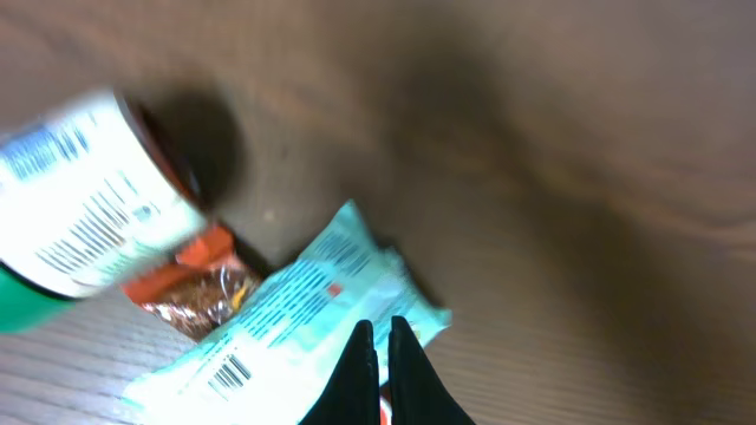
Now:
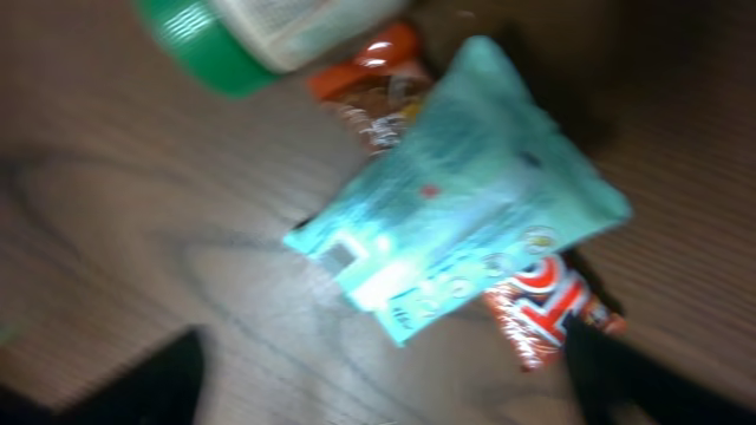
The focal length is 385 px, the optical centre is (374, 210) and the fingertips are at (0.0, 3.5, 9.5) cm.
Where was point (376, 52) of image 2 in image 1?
[197, 252]
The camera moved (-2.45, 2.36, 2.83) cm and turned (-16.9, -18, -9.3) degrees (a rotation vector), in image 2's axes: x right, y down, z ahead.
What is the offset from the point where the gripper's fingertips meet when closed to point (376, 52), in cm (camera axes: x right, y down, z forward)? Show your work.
In image 1: (197, 252)
Lens distortion: small
Corrected for the turn = (197, 252) rotated by (16.9, 18, 9.3) degrees = (332, 120)
Disparity in y = 120 − 52 = 68 px
Pixels from centre = 120 − 210 = -90 px
Depth = (focal length × move down − pixels from centre × move ahead) ÷ disparity = (385 × 2.36 − (-90) × 2.83) ÷ 68 = (908.6 − (-254.7)) ÷ 68 = 1163.3 ÷ 68 = 17.1 cm
Right of the camera = (x − centre x) × depth ÷ focal length = (376 − 374) × 17.1 ÷ 385 = 0.1 cm
Down from the camera = (y − centre y) × depth ÷ focal length = (52 − 210) × 17.1 ÷ 385 = -7.0 cm
From the fingertips = (right, down, depth) − fingertips = (0.1, -7.0, 17.1) − (0.0, 3.5, 9.5) = (0.1, -10.5, 7.6) cm
Between the fingers? no
